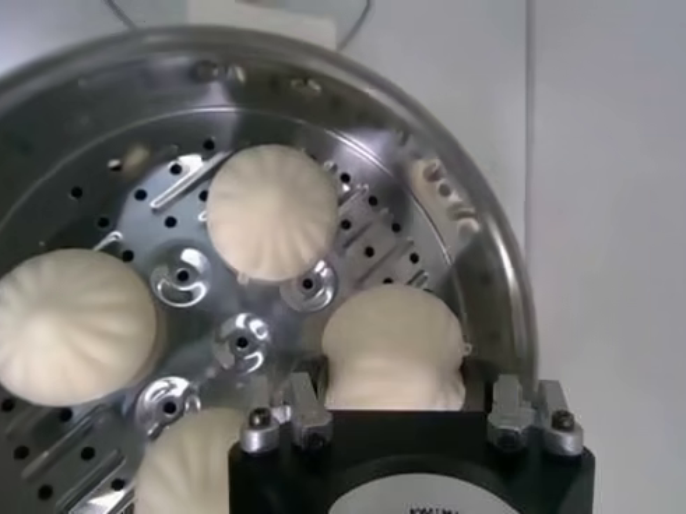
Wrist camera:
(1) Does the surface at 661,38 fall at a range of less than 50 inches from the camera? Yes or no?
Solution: yes
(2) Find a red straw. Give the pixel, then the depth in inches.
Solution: no red straw in this image
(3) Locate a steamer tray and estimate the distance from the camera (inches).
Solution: 243,335, 11 inches
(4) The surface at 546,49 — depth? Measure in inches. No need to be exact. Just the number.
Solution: 20
